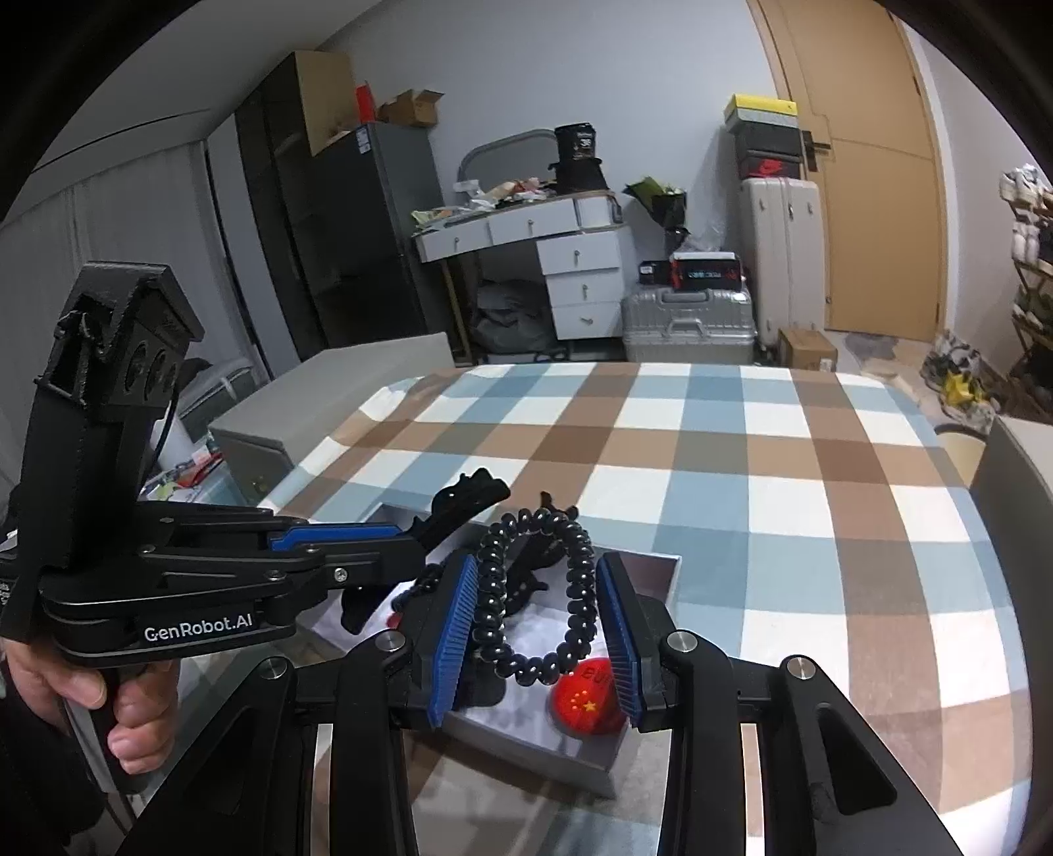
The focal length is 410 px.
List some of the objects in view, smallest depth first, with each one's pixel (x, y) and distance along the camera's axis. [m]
- red round badge: [584, 700]; 0.162 m
- gray box: [521, 730]; 0.164 m
- black claw hair clip: [539, 551]; 0.173 m
- gray box: [261, 439]; 0.469 m
- cardboard box: [751, 166]; 1.084 m
- cardboard box: [798, 348]; 1.098 m
- white suitcase: [784, 247]; 1.127 m
- silver suitcase: [661, 324]; 1.312 m
- white drawer desk: [586, 252]; 1.482 m
- black refrigerator: [366, 186]; 1.546 m

